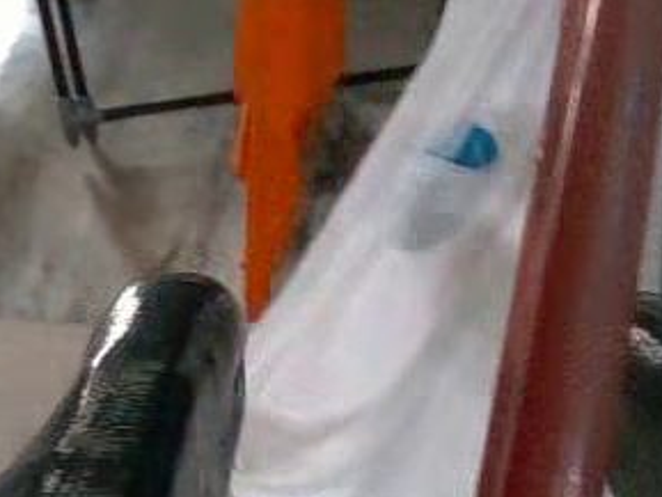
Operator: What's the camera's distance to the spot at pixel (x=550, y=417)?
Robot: I'd say 70 mm.
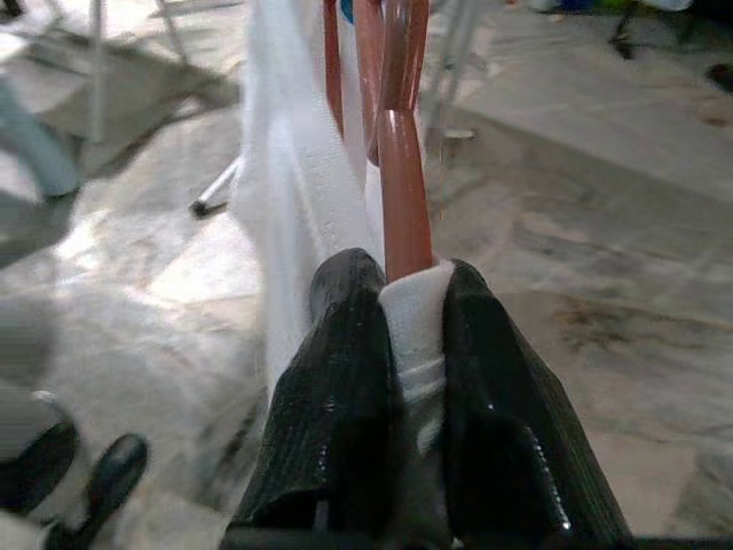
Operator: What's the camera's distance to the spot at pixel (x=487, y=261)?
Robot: I'd say 1070 mm.
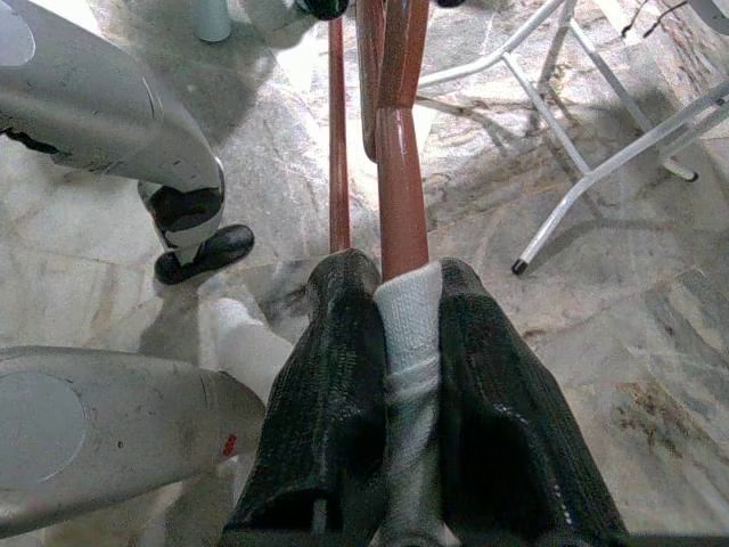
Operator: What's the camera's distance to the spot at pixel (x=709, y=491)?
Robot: I'd say 926 mm.
